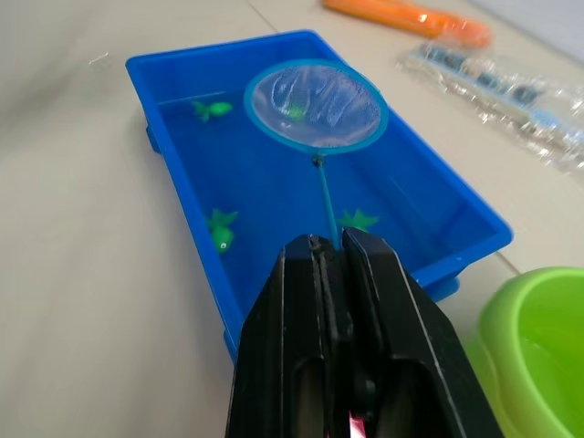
Which lies at the greater depth: the spot at pixel (x=288, y=303) or the spot at pixel (x=193, y=233)? Reply in plain English.
Answer: Farther: the spot at pixel (x=193, y=233)
How far is the spot at pixel (x=193, y=233) located from the spot at pixel (x=500, y=233)? [millimeters] Reply in plain English.
Answer: It comes to 204 mm.
Say the depth of the spot at pixel (x=82, y=102). [millimeters] Reply in plain English.
Answer: I'd estimate 403 mm.
Give me the range from the camera to the spot at pixel (x=500, y=233). [millimeters] Reply in plain English.
Answer: About 239 mm.
